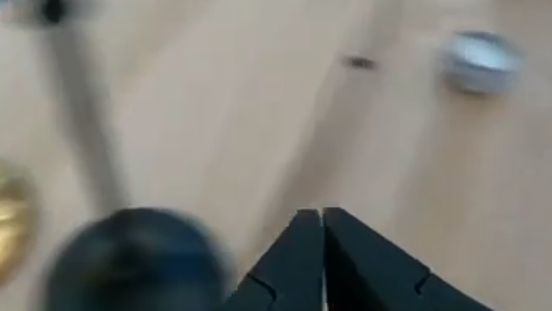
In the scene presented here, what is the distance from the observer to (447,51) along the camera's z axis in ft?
1.746

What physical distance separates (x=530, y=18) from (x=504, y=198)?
0.274 meters

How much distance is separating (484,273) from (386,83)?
0.200m

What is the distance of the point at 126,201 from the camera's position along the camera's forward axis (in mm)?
213

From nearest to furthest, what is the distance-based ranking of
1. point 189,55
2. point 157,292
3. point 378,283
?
point 378,283
point 157,292
point 189,55

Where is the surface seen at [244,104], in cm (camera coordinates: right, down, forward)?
(-1.5, -2.5, 25.3)

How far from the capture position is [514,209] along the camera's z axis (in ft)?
1.353

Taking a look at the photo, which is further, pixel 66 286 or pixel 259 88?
pixel 259 88

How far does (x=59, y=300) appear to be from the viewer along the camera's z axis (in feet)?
0.588

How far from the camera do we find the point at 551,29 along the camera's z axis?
574 millimetres

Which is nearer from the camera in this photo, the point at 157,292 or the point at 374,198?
the point at 157,292

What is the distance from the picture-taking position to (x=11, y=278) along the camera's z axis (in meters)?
0.188

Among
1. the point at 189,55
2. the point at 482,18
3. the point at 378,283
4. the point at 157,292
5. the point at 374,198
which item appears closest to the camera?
the point at 378,283

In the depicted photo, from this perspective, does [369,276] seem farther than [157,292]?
No

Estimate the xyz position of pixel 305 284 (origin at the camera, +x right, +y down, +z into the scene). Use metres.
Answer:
(0.004, 0.018, 0.072)

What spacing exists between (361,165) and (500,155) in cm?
12.4

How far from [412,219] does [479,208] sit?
0.058 metres

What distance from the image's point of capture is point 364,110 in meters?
0.469

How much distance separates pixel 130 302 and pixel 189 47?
0.151 meters

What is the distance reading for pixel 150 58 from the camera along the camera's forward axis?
269 mm

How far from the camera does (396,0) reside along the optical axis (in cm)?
58.6

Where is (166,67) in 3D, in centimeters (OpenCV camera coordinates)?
(-5.7, -4.6, 26.5)

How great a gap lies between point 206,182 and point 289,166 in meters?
0.037
